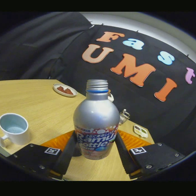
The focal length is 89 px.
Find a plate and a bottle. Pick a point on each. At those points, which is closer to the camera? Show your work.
Plate: pixel (65, 89), depth ≈ 71.9 cm
Bottle: pixel (96, 118), depth ≈ 10.0 cm
Comparison: 10.0 < 71.9
Answer: bottle
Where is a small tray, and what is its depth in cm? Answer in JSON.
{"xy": [141, 131], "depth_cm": 63.3}
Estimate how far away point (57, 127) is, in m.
0.307
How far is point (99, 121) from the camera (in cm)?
9.9
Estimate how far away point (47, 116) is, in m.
0.331
